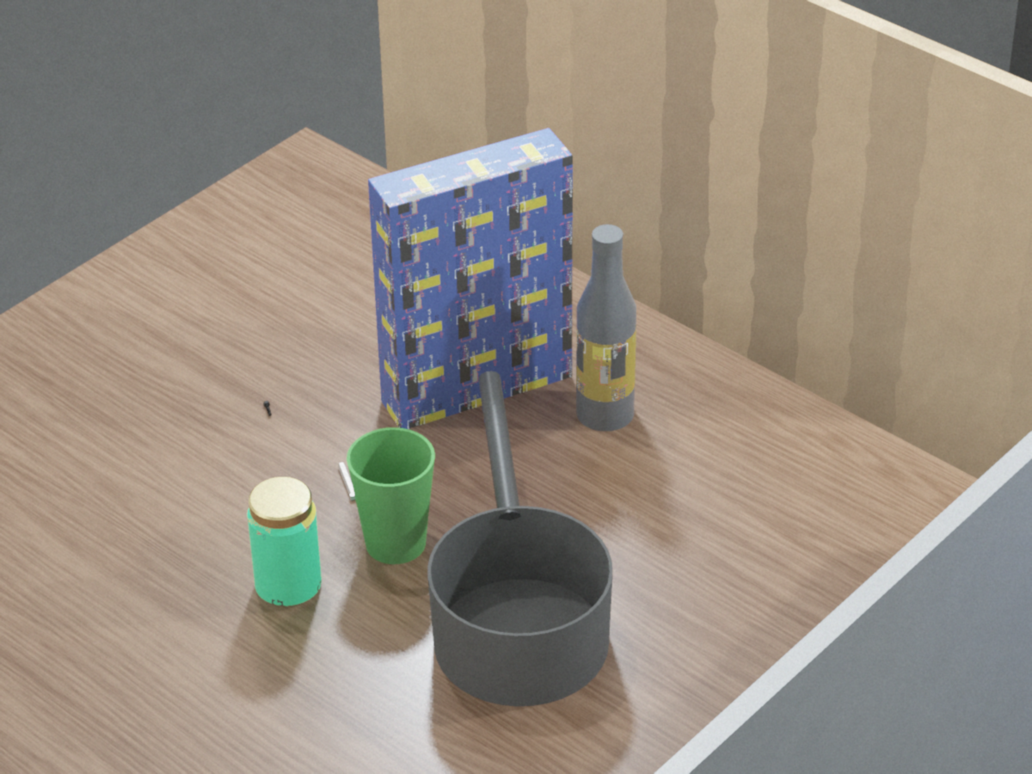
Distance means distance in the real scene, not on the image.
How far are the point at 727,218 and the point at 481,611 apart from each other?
25.05 inches

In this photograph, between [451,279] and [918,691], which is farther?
[451,279]

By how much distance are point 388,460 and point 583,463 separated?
0.222 m

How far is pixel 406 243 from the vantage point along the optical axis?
99.98 inches

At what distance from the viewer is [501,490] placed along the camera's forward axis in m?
2.474

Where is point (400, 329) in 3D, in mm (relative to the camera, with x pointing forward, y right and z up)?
(2603, -115, 57)

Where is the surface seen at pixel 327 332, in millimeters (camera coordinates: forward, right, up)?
(2813, -203, 59)

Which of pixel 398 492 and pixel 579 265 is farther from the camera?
pixel 579 265

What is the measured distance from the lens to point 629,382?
2655mm

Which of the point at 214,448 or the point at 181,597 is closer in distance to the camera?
the point at 181,597

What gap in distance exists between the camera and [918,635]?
89.57 inches

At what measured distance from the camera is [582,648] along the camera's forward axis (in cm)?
237.4

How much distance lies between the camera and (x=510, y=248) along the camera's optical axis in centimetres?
260.3

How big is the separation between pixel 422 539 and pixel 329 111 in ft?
6.008

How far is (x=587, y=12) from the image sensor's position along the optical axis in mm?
2885

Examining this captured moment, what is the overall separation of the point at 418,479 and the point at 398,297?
210 mm

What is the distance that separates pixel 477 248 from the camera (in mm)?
2584

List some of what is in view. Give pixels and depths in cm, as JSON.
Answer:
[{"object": "jar", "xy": [284, 541], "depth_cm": 243.5}, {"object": "pot", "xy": [519, 590], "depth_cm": 250.4}]
